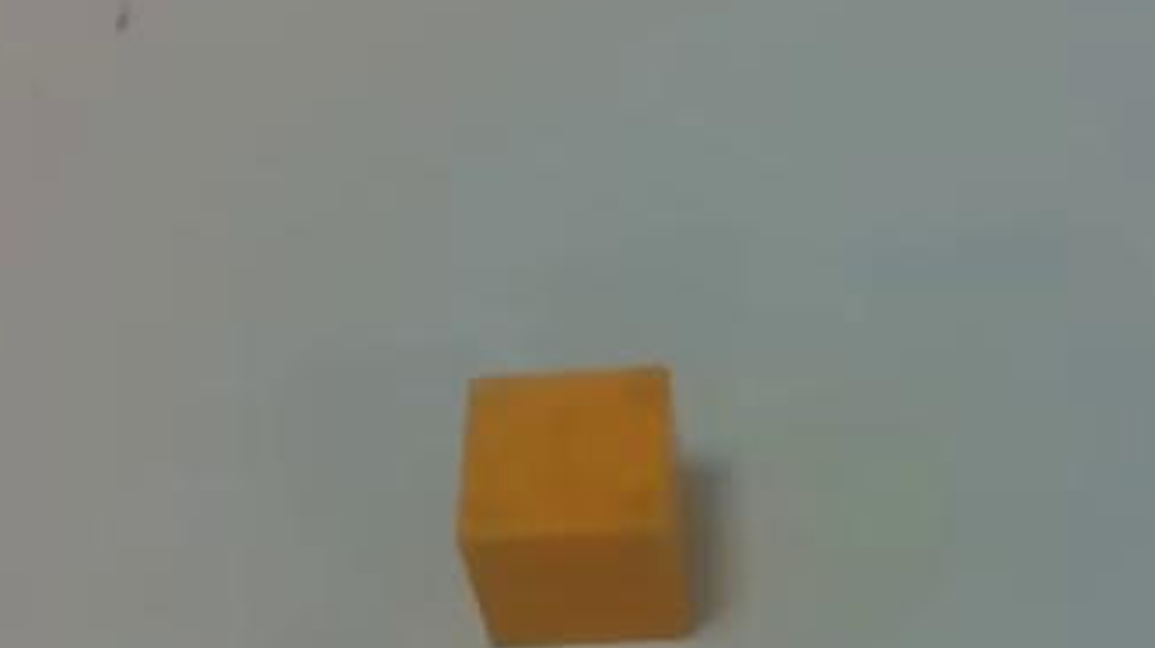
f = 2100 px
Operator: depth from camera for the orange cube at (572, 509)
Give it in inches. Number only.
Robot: 14.8
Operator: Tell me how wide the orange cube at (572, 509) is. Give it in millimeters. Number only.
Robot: 41
